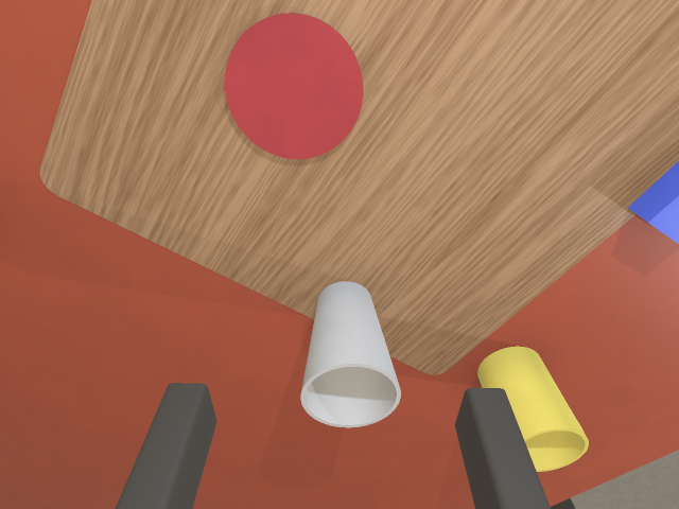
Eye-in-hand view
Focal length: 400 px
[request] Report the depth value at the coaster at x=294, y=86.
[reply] 25.8 cm.
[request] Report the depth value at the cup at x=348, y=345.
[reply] 27.7 cm.
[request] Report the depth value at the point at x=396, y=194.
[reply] 30.7 cm.
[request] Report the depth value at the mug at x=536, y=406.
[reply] 34.7 cm.
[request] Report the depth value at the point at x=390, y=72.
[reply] 25.9 cm.
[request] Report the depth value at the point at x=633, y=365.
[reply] 42.5 cm.
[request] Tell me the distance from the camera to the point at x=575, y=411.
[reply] 46.7 cm.
